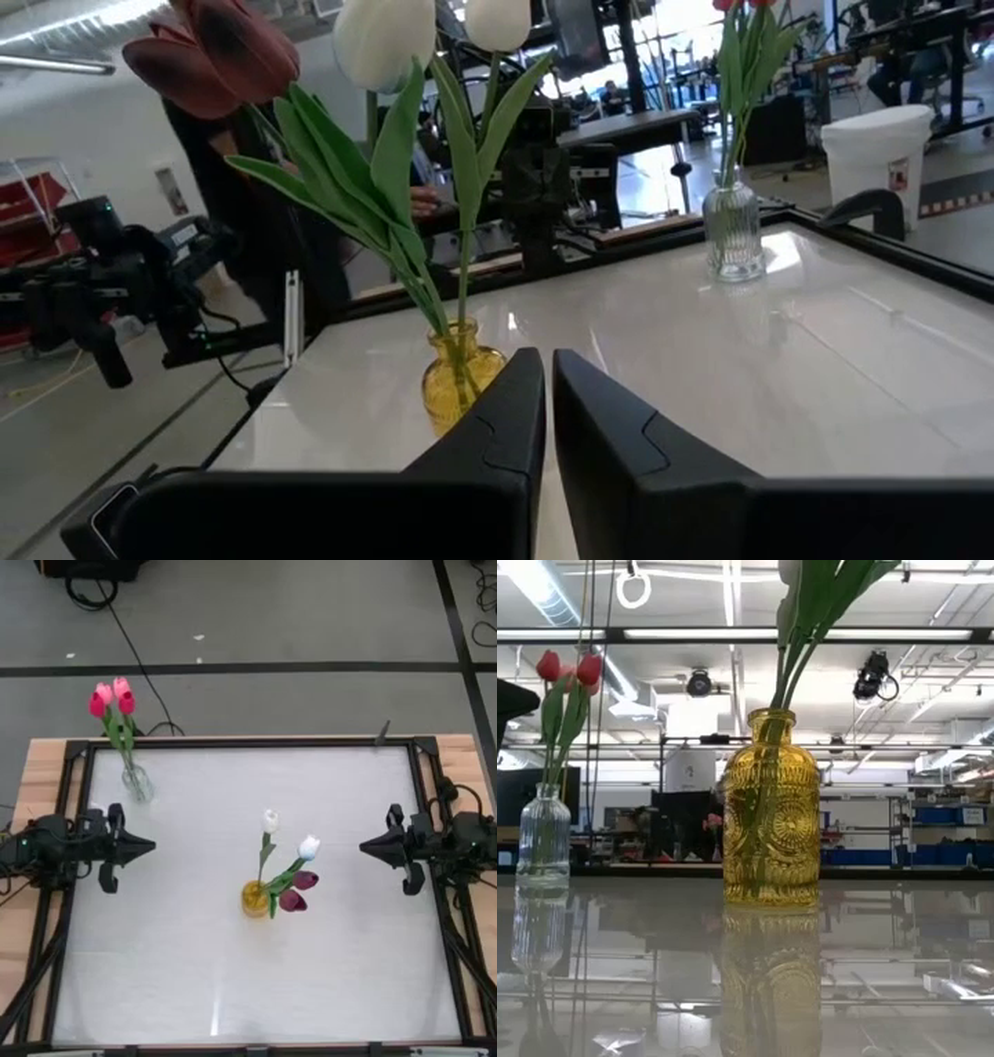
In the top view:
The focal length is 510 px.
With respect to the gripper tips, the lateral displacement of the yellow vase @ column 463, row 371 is 3.5cm to the left.
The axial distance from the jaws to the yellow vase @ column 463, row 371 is 18.7cm.
